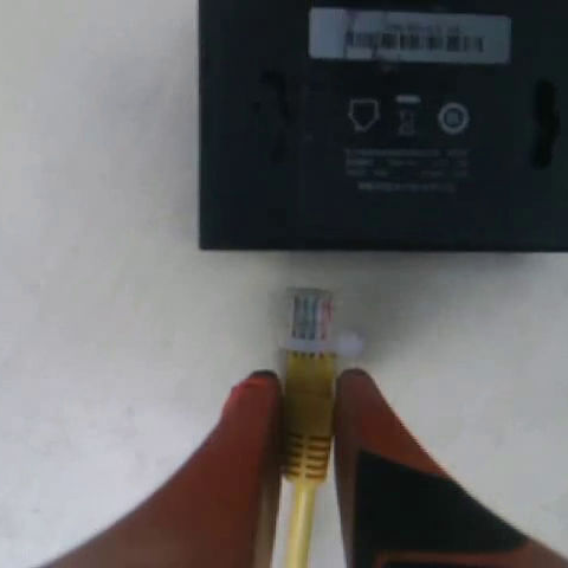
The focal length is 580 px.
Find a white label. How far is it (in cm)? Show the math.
Location: (411, 36)
Edge pixels: (308, 33), (511, 41)
Span in pixels = sqrt((511 - 308)^2 + (41 - 33)^2) = 203 px
Physical span: about 4.1 cm
Distance from the camera = focal length * physical span / span in pixels = 580 * 4.1 / 203 = 11.7 cm
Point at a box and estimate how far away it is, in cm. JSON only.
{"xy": [400, 178], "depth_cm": 11.8}
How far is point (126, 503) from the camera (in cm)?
14.1
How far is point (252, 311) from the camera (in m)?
0.14
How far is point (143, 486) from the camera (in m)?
0.14
